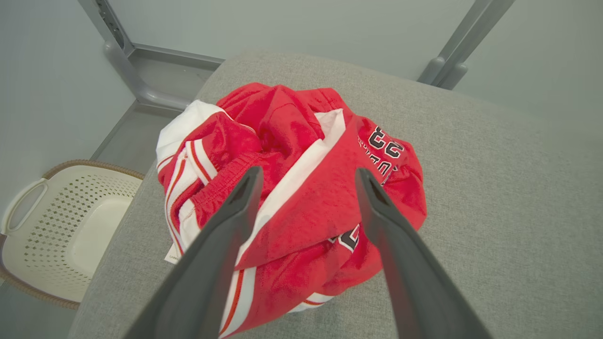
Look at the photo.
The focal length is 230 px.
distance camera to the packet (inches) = Not in the image
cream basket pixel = (61,203)
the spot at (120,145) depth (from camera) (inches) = 24.5
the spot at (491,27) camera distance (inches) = 20.9
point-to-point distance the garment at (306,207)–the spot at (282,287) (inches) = 2.4
